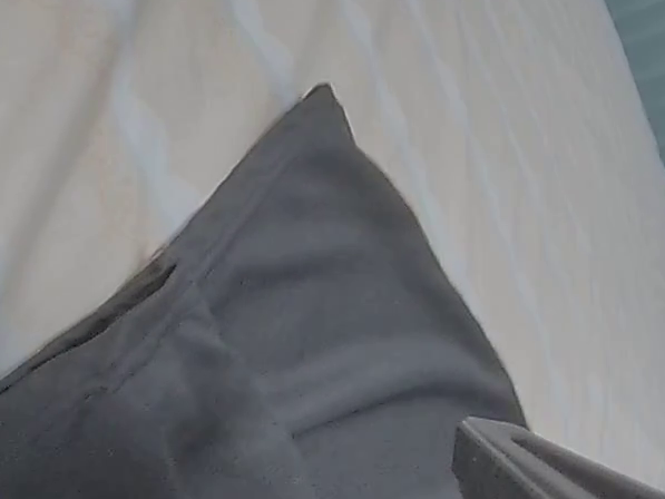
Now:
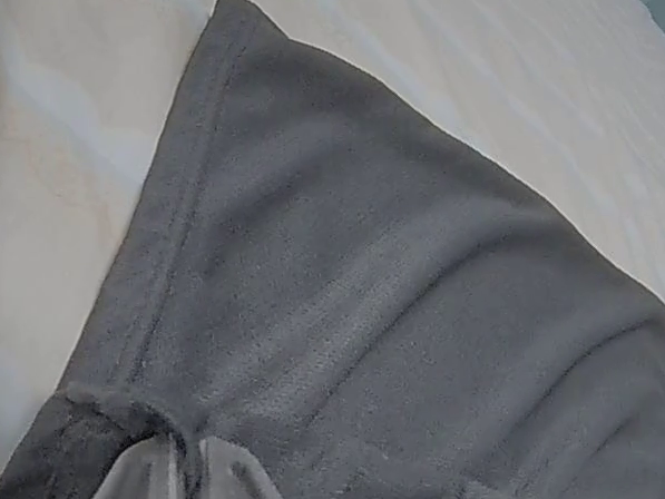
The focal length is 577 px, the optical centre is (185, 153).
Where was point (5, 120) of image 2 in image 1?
[92, 137]
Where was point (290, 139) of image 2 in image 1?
[315, 244]
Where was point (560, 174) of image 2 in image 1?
[530, 356]
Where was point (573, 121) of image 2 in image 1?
[563, 312]
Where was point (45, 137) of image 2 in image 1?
[119, 165]
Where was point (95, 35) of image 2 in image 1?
[193, 87]
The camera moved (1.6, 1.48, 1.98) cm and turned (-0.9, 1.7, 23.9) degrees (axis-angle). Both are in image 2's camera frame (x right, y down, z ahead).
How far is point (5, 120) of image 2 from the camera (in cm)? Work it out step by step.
Match in image 1: (92, 137)
Lens distortion: small
Without the rotation = (92, 137) rotated by (0.9, -1.7, -23.9) degrees = (74, 171)
Parallax in x = 74 - 5 = 69 px
Pixels from centre = 74 - 185 = -111 px
Depth = (focal length * move right - pixels from centre * move ahead) / parallax = (577 * 1.6 - (-111) * 1.98) / 69 = (923.2 - (-219.78)) / 69 = 1142.98 / 69 = 16.6 cm
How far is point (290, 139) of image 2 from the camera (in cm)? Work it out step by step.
Match in image 1: (315, 244)
Lens distortion: small
Without the rotation = (315, 244) rotated by (0.9, -1.7, -23.9) degrees = (321, 178)
Parallax in y = 178 - 139 = 39 px
Pixels from centre = 178 - 153 = 25 px
Depth = (focal length * move down - pixels from centre * move ahead) / parallax = (577 * 1.48 - 25 * 1.98) / 39 = (853.96 - 49.5) / 39 = 804.46 / 39 = 20.6 cm
